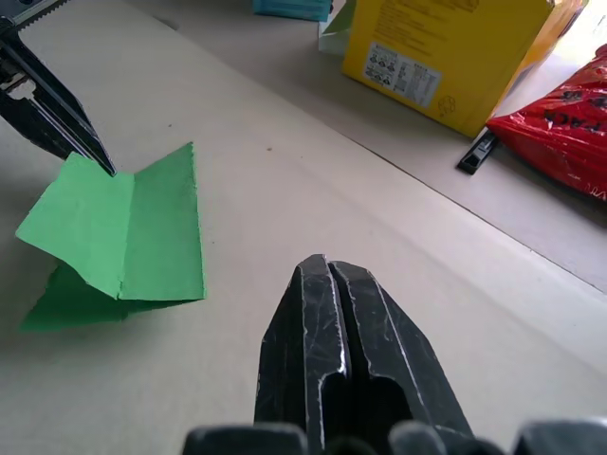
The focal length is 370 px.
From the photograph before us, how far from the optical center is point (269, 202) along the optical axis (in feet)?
0.769

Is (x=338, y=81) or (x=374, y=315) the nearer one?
(x=374, y=315)

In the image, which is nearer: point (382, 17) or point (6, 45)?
point (6, 45)

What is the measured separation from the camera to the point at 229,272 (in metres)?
0.197

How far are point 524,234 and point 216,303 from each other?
0.668 feet

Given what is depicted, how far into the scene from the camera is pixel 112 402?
0.488 ft

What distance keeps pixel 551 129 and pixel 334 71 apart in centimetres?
19.0

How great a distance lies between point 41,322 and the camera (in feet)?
0.535

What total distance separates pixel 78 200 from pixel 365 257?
14.9 cm

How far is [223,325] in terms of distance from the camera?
0.580 feet

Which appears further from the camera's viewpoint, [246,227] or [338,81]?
[338,81]

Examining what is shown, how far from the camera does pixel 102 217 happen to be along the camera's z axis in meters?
0.177

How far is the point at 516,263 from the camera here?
9.02 inches

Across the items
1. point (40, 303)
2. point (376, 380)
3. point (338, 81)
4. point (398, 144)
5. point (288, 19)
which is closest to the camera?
point (376, 380)

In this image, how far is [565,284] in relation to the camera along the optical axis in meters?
0.224

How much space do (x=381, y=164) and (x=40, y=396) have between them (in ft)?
0.775

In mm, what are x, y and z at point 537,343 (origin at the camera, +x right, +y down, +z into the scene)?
(122, 62, 194)

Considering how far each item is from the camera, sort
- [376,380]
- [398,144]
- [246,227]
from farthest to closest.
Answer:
[398,144]
[246,227]
[376,380]

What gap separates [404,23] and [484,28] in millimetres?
60

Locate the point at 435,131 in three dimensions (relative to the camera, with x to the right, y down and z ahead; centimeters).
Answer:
(11.1, -8.0, 31.5)

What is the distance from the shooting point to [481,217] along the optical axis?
253mm

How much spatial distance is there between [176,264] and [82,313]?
5.0 cm

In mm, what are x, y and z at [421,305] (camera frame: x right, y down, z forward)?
(62, 43, 200)
